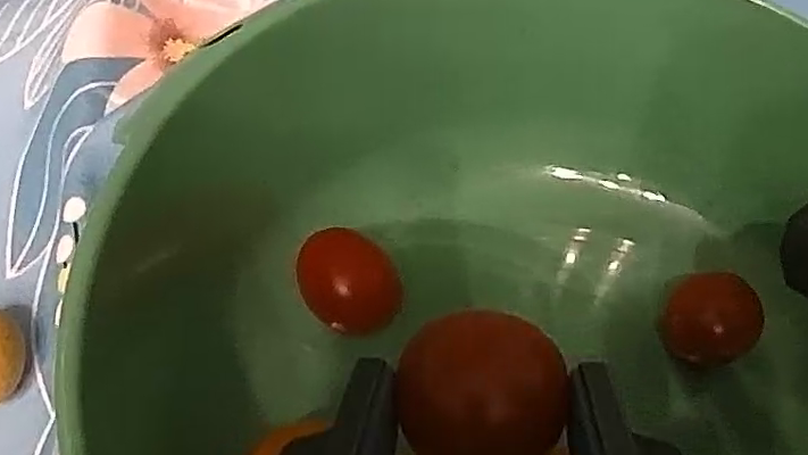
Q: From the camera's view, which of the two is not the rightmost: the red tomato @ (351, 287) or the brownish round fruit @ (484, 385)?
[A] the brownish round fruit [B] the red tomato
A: [B]
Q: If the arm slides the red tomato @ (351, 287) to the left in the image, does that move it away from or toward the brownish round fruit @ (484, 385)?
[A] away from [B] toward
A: [A]
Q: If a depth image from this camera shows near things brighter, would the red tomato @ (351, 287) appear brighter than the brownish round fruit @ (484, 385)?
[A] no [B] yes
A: [A]
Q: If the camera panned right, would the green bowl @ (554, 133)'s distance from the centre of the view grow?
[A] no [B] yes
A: [A]
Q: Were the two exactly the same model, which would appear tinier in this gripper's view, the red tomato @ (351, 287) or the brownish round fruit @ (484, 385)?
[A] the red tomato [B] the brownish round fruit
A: [A]
